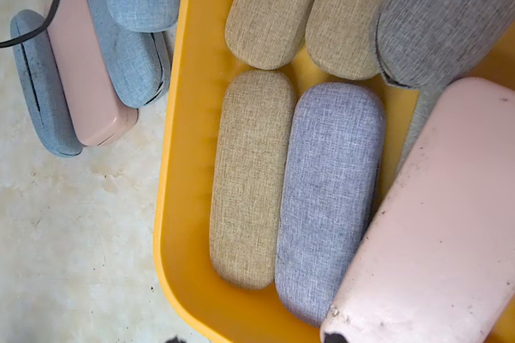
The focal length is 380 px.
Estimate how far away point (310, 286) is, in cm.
26.4
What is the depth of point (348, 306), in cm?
21.8
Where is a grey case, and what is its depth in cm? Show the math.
Position in the image: (337, 130)
Edges: (306, 321), (346, 83)
Apparent size = sqrt((346 - 306)**2 + (321 - 83)**2) = 241 px
Actual size ~ 15.7 cm
Depth = focal length * actual size / apparent size = 380 * 15.7 / 241 = 24.8 cm
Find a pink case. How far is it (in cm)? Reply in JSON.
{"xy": [501, 161], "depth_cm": 18.3}
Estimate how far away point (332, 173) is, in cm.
24.8
